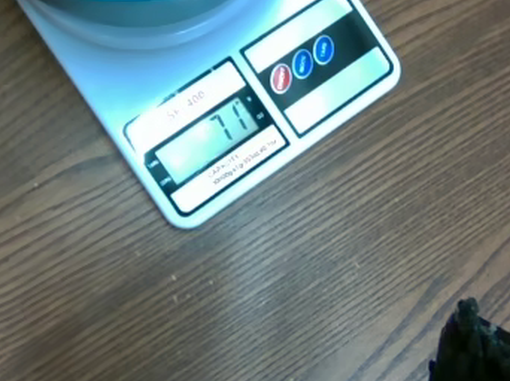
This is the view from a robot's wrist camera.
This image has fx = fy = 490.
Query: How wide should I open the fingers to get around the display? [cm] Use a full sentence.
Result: The estimated width of the display is 2.0 cm.
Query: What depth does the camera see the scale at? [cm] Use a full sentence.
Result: The distance from the camera to the scale comes out to 24.9 cm.
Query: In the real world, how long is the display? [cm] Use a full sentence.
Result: Lengthwise, the display comes in at around 5.1 cm.
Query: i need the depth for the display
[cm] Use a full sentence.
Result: Measured from the camera, the display is 24.8 cm away.
